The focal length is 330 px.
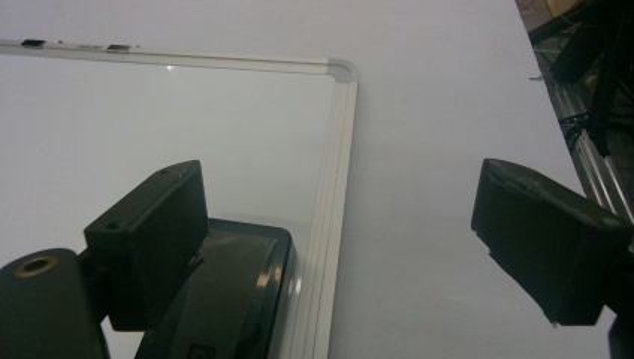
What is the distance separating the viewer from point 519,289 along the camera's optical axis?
16.7 cm

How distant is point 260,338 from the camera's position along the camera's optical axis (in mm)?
126

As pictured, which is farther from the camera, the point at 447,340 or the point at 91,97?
the point at 91,97

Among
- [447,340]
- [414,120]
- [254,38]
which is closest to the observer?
[447,340]

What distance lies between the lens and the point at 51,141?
225mm

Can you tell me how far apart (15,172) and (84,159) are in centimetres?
4.3

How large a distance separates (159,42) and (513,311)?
33.1 centimetres

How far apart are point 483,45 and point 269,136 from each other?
0.205m

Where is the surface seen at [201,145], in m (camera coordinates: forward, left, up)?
(0.219, 0.078, 0.022)

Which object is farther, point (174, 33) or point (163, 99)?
point (174, 33)

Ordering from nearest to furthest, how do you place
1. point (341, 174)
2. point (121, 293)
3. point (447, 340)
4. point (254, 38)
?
point (121, 293) → point (447, 340) → point (341, 174) → point (254, 38)

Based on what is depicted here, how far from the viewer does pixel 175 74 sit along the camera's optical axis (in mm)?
261

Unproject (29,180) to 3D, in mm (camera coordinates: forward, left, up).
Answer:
(207, 185, -1)

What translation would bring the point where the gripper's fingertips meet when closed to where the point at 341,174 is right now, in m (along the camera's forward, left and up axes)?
(0.085, -0.006, 0.010)

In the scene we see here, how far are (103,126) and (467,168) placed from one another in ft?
0.829

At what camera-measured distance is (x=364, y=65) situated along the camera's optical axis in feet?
0.879

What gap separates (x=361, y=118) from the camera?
23.5 cm

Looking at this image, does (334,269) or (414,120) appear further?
(414,120)

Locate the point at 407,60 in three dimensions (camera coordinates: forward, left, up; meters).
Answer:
(0.270, -0.076, 0.099)

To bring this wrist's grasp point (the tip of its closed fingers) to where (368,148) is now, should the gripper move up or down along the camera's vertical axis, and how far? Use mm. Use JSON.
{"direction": "up", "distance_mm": 27}

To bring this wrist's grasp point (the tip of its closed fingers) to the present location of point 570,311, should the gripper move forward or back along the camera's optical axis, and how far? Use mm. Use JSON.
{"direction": "back", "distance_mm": 43}

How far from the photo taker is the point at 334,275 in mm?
164

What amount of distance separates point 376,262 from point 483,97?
0.157 meters

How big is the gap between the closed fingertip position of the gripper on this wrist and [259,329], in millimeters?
63

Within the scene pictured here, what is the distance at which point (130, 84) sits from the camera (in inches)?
10.08

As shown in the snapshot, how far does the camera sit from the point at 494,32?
0.290m

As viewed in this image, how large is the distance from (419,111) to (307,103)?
8.2cm
